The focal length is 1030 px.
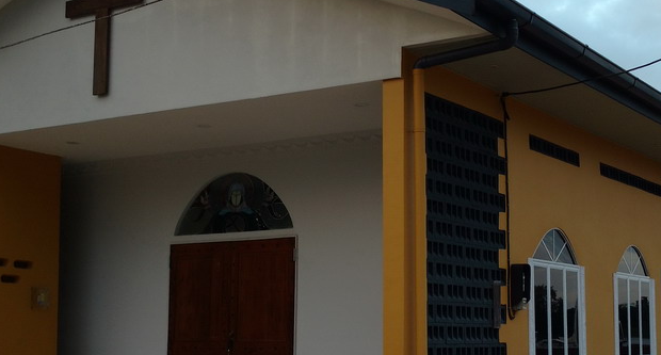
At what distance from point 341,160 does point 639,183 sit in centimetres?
490

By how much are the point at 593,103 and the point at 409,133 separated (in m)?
3.37

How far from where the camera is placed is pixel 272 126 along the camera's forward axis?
1104 cm

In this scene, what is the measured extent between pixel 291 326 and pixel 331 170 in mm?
1842

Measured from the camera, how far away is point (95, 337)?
13.4m

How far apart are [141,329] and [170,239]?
120 cm

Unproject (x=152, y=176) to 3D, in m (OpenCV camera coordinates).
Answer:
(-2.26, -0.01, 13.23)

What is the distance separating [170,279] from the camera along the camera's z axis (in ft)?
42.2

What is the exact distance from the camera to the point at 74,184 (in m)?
14.0

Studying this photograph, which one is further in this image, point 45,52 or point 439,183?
point 45,52

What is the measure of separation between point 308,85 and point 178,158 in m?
4.12

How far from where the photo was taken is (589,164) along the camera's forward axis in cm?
1258

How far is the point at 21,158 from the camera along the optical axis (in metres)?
12.5

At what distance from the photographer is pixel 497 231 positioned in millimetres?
10107

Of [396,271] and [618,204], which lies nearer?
[396,271]

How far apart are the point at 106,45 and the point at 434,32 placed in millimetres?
3715

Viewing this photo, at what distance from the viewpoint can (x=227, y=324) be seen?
12.3 m

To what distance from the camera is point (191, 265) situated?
12.7 m

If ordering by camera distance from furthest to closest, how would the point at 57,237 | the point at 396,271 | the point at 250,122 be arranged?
the point at 57,237
the point at 250,122
the point at 396,271

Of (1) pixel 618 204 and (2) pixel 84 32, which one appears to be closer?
(2) pixel 84 32

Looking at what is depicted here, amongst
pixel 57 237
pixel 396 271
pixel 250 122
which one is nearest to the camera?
pixel 396 271

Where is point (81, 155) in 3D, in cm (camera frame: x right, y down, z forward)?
(-309, -28, 1294)

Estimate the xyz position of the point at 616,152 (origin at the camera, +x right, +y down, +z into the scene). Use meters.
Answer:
(3.80, -0.33, 13.57)
